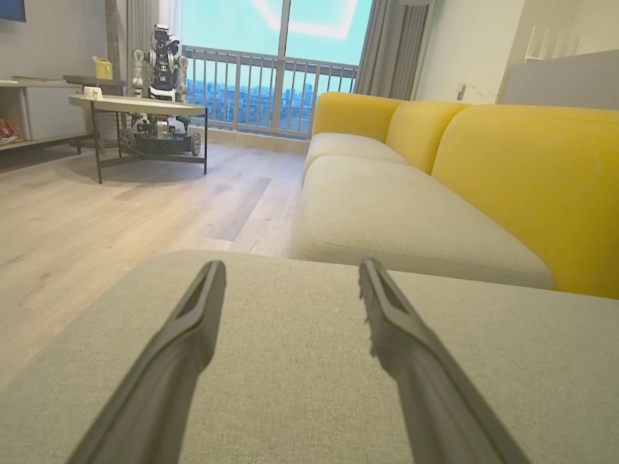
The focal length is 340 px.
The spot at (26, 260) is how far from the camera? around 42.7 inches
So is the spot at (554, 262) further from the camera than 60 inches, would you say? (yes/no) no
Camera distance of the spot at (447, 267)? around 28.2 inches
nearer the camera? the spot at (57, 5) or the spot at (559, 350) the spot at (559, 350)
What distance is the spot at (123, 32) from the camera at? around 125.2 inches
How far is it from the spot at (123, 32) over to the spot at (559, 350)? around 159.8 inches
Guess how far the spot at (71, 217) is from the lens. around 57.1 inches
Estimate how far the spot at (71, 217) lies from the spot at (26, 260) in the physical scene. around 16.3 inches
